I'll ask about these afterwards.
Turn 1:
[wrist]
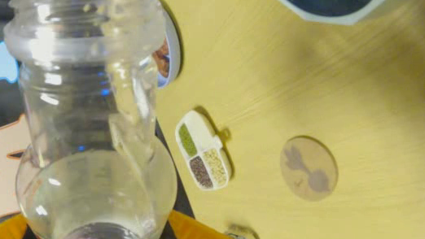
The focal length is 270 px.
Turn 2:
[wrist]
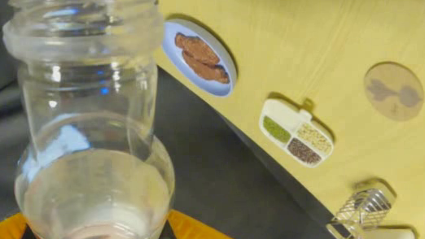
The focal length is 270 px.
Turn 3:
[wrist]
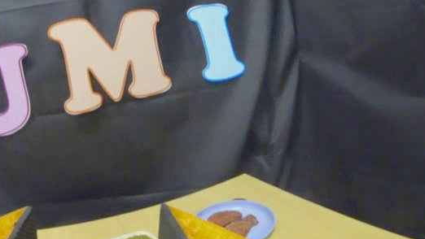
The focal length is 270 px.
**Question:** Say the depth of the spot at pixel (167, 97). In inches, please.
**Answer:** Around 31.9 in

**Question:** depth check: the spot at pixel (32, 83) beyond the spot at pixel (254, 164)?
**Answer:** Nope

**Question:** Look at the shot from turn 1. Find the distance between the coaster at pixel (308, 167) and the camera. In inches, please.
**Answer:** Around 11.2 in

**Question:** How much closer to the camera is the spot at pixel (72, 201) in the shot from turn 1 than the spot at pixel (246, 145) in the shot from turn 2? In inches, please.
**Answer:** 28.4 in

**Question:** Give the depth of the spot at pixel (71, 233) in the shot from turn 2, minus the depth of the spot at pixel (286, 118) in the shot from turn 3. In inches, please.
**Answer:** -40.3 in

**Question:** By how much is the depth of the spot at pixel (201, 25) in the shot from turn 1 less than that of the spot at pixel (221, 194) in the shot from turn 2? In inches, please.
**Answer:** 14.7 in

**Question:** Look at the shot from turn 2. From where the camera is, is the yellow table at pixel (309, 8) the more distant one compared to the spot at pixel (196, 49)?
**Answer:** Nope

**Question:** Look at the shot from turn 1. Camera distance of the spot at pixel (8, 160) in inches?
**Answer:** Around 23.4 in

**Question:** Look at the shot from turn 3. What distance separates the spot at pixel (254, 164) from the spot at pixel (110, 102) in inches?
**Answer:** Around 24.8 in

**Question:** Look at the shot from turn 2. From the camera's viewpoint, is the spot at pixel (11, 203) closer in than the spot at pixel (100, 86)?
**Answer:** Nope

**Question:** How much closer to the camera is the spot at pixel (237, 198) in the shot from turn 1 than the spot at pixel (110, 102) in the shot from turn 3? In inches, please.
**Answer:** 11.2 in

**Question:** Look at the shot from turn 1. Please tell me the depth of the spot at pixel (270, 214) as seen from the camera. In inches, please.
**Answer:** Around 14.3 in

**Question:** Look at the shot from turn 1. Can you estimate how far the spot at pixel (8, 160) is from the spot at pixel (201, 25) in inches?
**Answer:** Around 26.7 in

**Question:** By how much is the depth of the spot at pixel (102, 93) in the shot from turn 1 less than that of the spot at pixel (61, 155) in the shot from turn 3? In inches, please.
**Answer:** 23.2 in

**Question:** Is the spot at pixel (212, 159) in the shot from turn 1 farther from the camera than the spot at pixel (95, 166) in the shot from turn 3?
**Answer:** Nope

